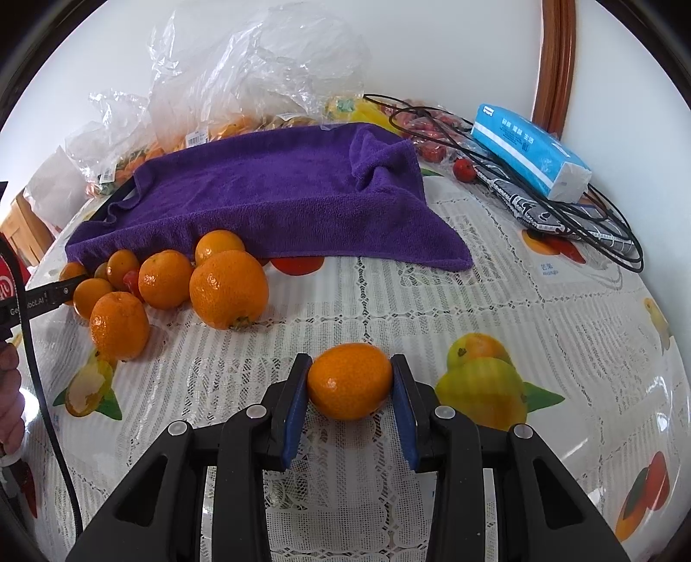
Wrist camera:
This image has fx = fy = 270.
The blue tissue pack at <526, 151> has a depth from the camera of 0.221 m.
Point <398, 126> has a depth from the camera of 0.280 m.
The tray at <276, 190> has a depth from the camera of 0.232 m.
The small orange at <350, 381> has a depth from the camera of 0.094 m.
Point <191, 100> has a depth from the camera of 0.258 m.
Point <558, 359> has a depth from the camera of 0.120 m.
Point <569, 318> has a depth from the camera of 0.138 m.
